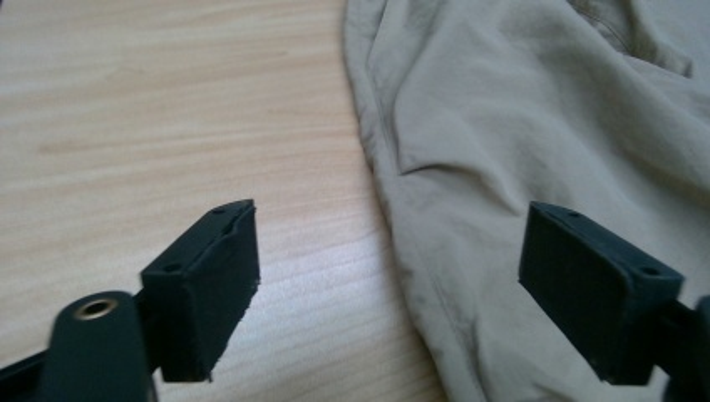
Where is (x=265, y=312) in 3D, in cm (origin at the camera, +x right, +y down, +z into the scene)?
(-3.7, 4.5, 14.9)

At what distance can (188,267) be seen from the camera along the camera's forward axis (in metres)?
0.066

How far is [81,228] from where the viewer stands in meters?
0.162

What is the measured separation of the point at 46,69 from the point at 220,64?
0.103m

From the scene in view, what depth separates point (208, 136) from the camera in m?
0.202

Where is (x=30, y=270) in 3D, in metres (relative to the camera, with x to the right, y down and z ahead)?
(-0.134, 0.029, 0.149)

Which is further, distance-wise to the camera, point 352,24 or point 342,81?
point 352,24

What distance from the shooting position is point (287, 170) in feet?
0.635

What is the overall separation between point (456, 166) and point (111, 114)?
198mm

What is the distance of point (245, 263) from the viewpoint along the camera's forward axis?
0.089 metres

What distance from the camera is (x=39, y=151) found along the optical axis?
18.5 centimetres

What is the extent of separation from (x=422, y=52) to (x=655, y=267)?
242mm

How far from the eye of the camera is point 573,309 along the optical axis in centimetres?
7.8

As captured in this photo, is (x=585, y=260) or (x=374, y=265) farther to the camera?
(x=374, y=265)

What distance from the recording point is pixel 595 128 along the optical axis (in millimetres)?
229

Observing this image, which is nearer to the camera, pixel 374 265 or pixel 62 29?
pixel 374 265

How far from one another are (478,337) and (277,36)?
0.786 ft
